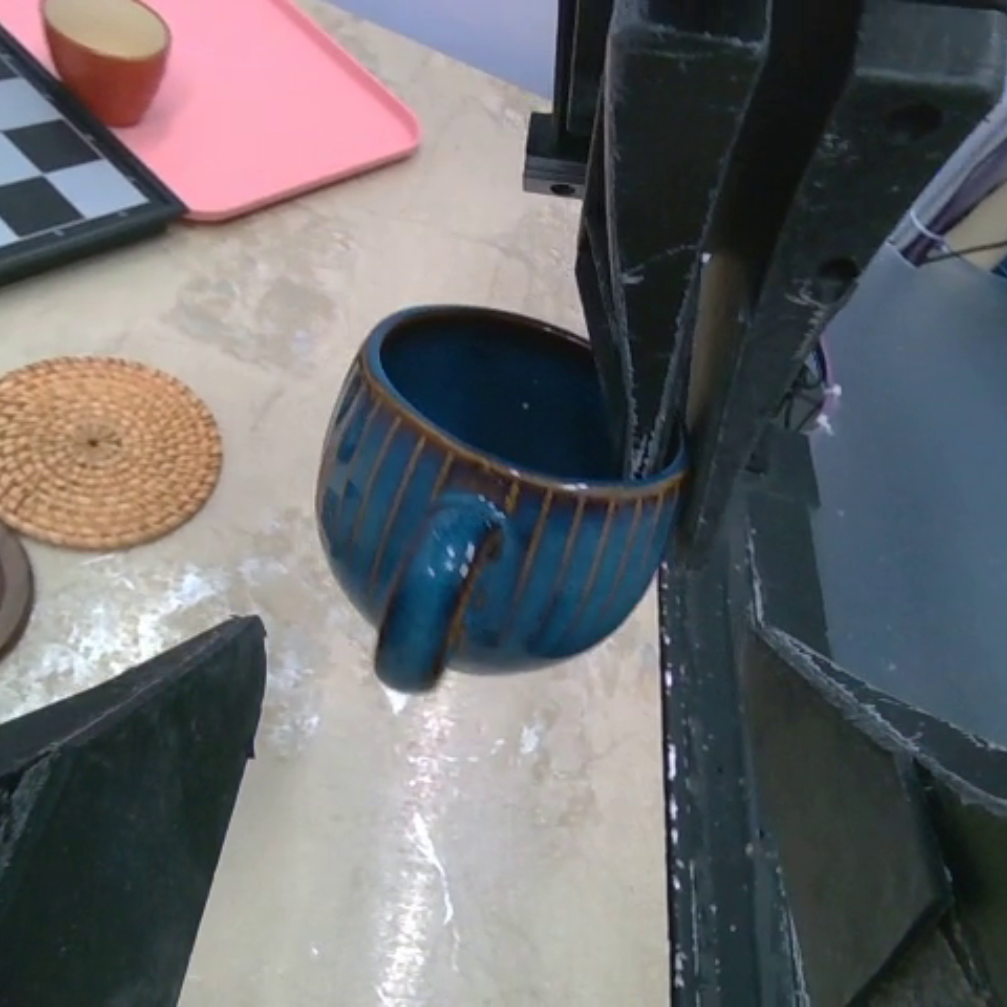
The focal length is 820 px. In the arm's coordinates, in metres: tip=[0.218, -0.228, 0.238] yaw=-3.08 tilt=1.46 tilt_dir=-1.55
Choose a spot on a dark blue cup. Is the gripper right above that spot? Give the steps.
Dark blue cup: pixel (483, 525)
Going straight down, the gripper lands at: (321, 882)
Error right in the image ≈ -0.007 m, after correcting for the viewing angle (in raw pixels, the point is right of the landing spot)
Error up in the image ≈ 0.019 m
Image right, in the arm's axes = (cos(yaw), sin(yaw)) = (cos(-3.08), sin(-3.08)) = (-0.998, -0.062)
Image up, in the arm's axes = (-sin(yaw), cos(yaw)) = (0.062, -0.998)
Move = error right * image right + error up * image up = -0.007 * (-0.998, -0.062) + 0.019 * (0.062, -0.998) = (0.008, -0.019) m
New position = tip + move = (0.218, -0.228) + (0.008, -0.019) = (0.226, -0.247) m
Length of the move = sqrt(0.008^2 + (-0.019)^2) = 0.021 m
Lined up (within 0.02 m)? 0.021 >= 0.02, so no
